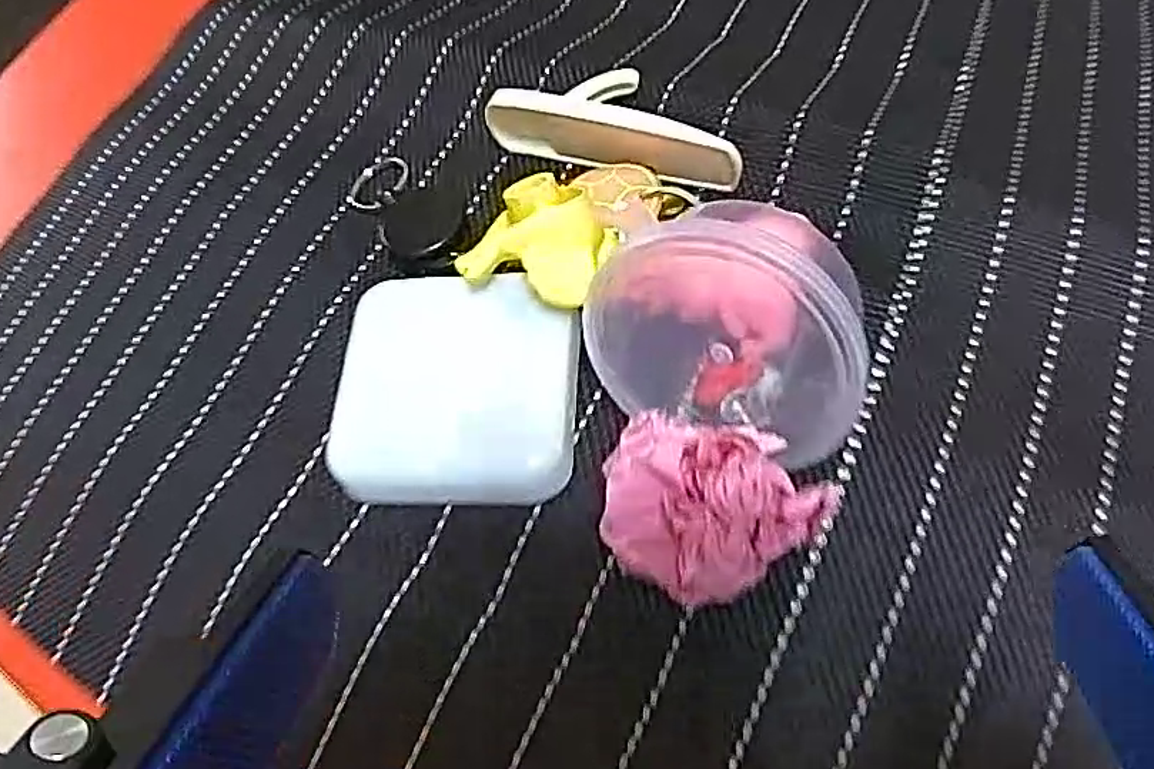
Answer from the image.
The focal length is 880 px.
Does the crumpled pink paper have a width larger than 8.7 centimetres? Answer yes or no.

No.

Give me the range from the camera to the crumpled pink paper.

15.7 centimetres.

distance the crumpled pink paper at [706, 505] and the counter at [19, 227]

28.1 centimetres.

